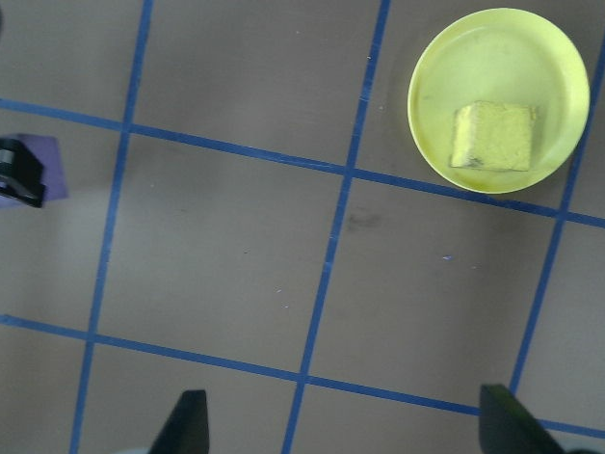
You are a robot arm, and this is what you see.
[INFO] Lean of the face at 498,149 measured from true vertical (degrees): 88
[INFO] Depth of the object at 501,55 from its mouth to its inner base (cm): 1.7
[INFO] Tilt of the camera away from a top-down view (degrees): 6
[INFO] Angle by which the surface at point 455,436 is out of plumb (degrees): 90
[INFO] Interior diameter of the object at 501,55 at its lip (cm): 17.4
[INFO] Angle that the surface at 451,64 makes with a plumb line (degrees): 88
